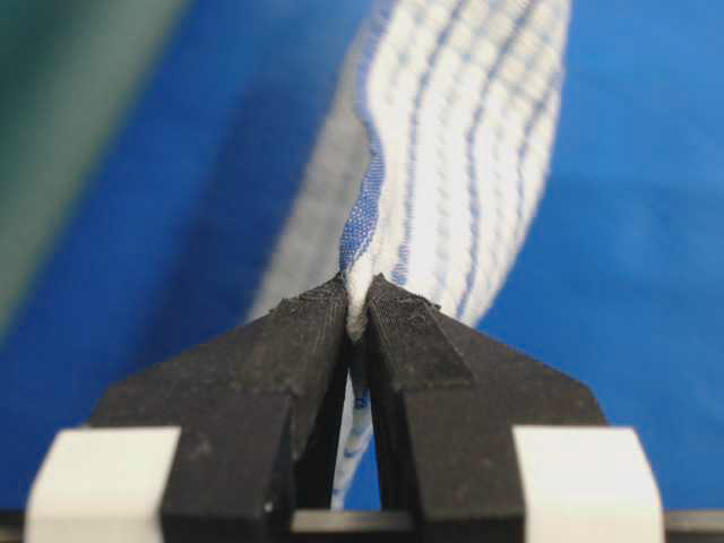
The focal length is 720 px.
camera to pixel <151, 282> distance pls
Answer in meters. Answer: 0.382 m
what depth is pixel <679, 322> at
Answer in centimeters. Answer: 32.1 cm
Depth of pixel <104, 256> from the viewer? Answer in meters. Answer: 0.392 m
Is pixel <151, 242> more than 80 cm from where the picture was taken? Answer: no
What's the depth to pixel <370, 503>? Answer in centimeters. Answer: 30.9 cm
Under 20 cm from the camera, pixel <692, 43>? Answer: no
